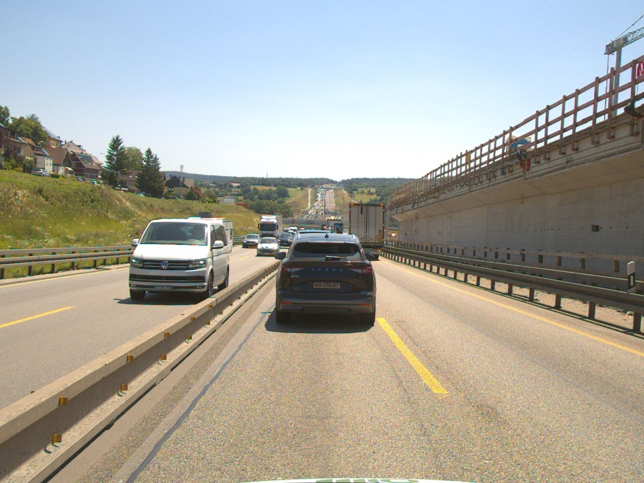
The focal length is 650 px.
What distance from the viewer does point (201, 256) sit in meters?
16.0

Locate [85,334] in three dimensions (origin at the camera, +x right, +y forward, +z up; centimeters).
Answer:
(-363, 1007, -137)

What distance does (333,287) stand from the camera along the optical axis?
1083 cm

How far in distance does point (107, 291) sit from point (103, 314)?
207 inches

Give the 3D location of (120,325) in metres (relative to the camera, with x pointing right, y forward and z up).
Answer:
(-3.44, 11.16, -1.37)

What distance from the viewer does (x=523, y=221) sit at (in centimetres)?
3084

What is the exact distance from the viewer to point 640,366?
8238mm

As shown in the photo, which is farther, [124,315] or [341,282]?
[124,315]

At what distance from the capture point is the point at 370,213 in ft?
156

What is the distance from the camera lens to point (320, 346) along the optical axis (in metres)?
9.31

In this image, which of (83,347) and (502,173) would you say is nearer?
(83,347)

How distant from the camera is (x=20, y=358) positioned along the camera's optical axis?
26.9 feet

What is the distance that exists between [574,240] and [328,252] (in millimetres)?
16143

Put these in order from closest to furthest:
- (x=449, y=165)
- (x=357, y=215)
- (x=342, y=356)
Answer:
1. (x=342, y=356)
2. (x=449, y=165)
3. (x=357, y=215)

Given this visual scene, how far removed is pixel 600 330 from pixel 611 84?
993 centimetres

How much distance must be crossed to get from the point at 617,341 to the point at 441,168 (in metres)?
35.7

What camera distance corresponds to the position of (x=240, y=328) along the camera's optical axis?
36.5 ft

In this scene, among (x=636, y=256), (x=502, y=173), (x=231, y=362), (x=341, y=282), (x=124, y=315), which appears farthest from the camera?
(x=502, y=173)

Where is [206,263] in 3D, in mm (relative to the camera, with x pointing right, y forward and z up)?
(-2859, 16109, -507)

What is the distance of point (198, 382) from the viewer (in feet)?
22.8

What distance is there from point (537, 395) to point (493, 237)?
3035 cm

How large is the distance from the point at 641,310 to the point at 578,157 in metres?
11.2
